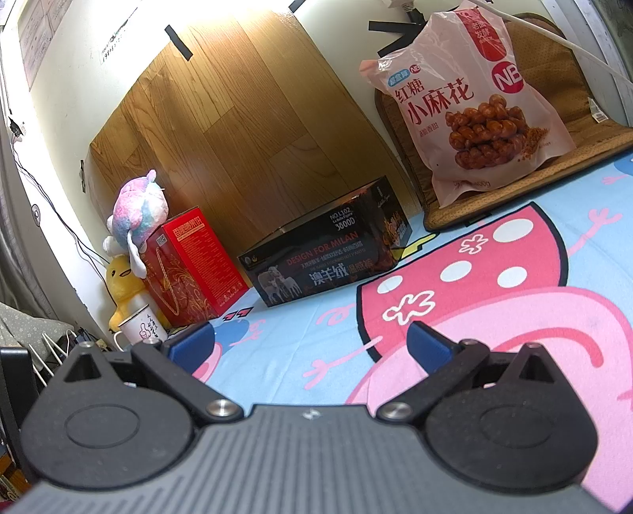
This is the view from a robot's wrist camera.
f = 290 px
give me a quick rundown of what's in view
A black two-jaw gripper is in the foreground over a blue mat with a pink cartoon print. Behind it are a black box, a red box, a pink snack bag on a brown padded item, plus a mug, a yellow toy and a pastel plush on the left. A wood-grain panel and a pale wall are at the back.
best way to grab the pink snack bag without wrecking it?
Gently pinch its edge, don't squeeze
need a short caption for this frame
Gripper facing boxes, snacks and toys on a cartoon mat
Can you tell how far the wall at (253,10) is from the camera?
Approx. 38.2 cm.
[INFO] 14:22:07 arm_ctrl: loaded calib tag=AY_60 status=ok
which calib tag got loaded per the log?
AY_60
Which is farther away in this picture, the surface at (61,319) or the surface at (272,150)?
The surface at (61,319).
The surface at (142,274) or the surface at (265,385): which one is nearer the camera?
The surface at (265,385).
